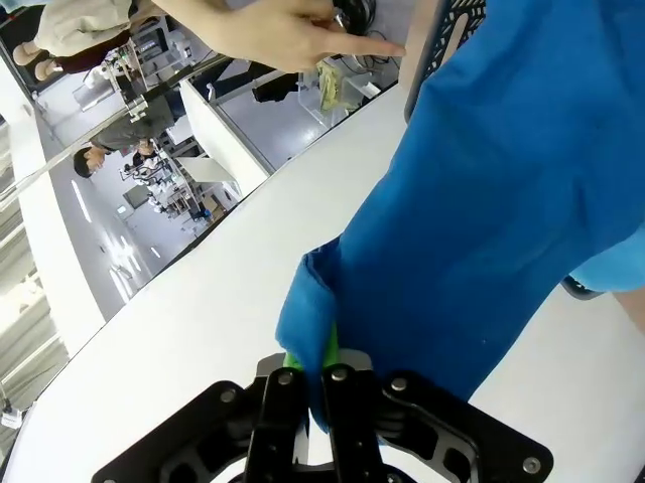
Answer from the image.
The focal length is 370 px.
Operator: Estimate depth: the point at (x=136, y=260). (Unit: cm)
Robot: Looks like 495.0 centimeters.
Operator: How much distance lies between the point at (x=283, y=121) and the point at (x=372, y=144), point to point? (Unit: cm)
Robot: ~160.0 centimeters
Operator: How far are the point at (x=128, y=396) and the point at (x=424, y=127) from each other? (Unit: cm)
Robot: About 84.4 centimeters.
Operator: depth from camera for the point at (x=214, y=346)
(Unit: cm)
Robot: The camera is 79.8 centimeters from the point at (x=214, y=346).
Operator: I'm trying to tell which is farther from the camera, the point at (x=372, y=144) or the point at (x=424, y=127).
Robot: The point at (x=372, y=144) is further.
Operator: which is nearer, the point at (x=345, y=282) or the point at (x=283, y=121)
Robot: The point at (x=345, y=282) is nearer.
